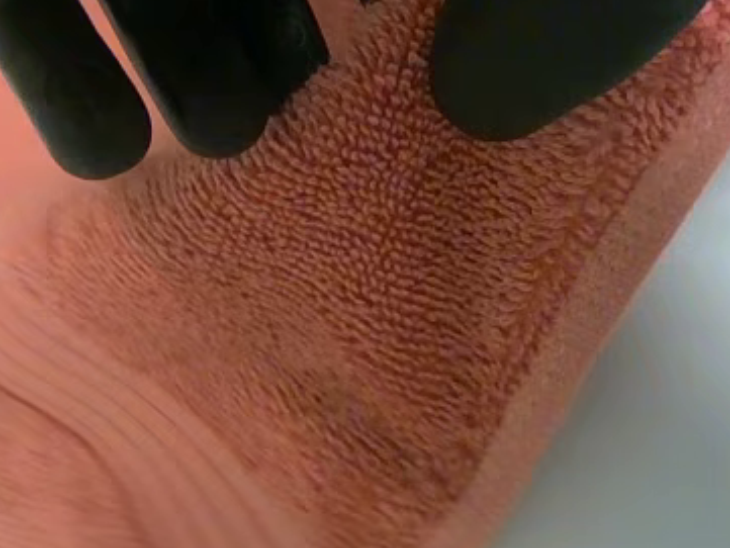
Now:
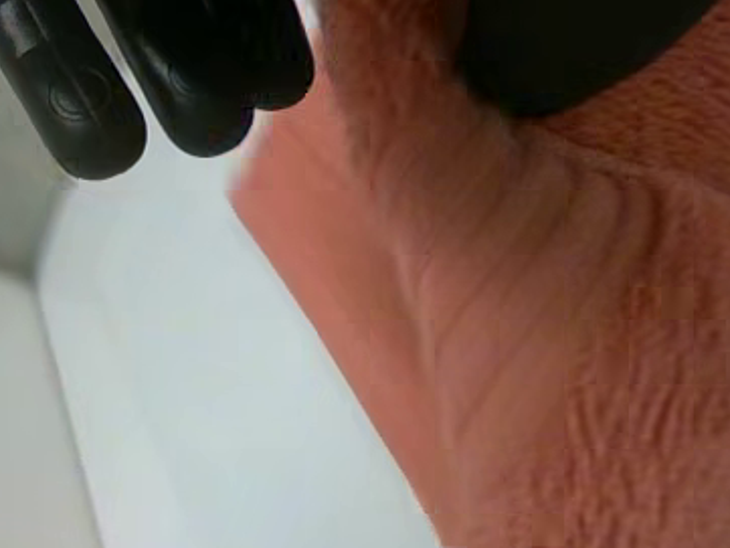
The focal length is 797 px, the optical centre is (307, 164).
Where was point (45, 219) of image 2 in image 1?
out of view
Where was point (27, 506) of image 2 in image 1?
out of view
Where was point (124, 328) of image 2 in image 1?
out of view
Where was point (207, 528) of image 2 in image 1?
out of view
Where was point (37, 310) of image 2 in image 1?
out of view
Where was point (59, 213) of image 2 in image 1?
out of view
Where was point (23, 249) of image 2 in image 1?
out of view
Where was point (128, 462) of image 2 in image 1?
out of view
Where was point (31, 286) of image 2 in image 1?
out of view
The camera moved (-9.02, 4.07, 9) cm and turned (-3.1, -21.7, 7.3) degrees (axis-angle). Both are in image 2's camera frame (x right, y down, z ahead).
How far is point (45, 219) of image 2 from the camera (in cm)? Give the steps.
In image 1: out of view, so can't triangulate
Depth by eye ≈ 65.0 cm
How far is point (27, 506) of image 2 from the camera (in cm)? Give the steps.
In image 1: out of view, so can't triangulate
Depth by eye ≈ 38.9 cm
